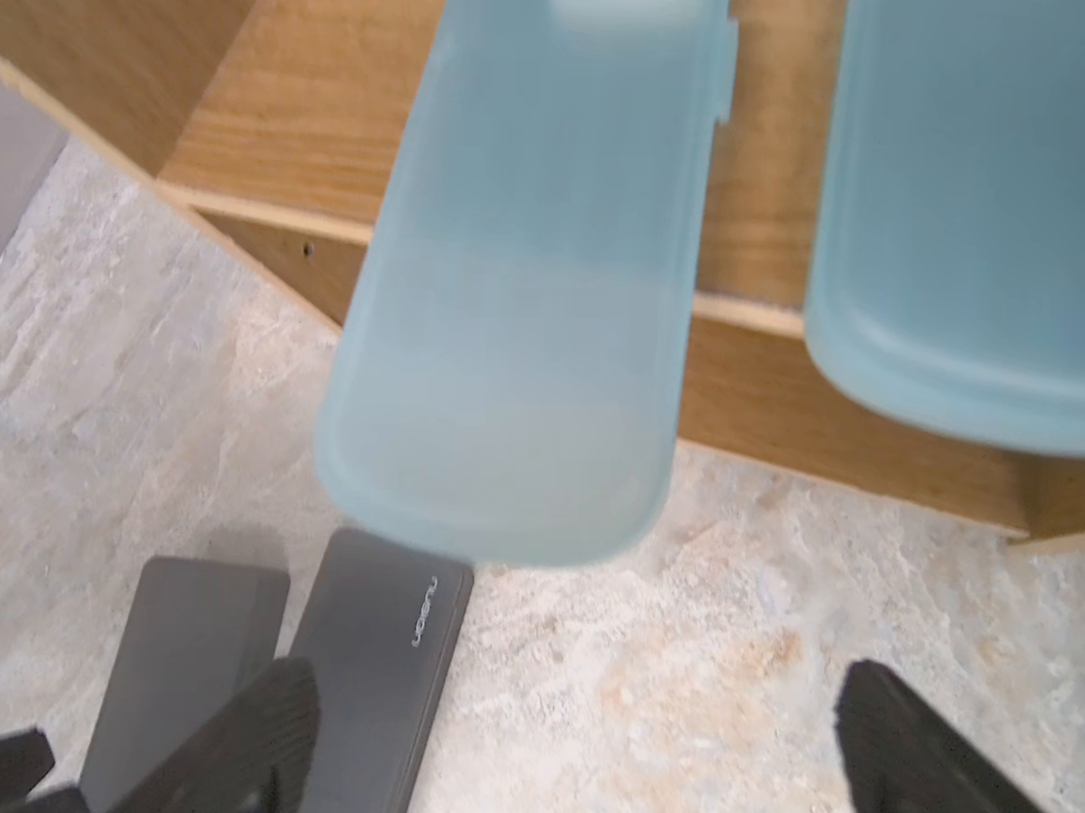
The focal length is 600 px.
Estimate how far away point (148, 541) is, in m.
0.351
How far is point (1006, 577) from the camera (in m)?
0.258
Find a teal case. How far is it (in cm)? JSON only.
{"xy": [507, 380], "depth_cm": 12.5}
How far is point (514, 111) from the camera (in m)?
0.145
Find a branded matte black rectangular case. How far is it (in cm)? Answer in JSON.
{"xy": [387, 599], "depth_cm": 28.5}
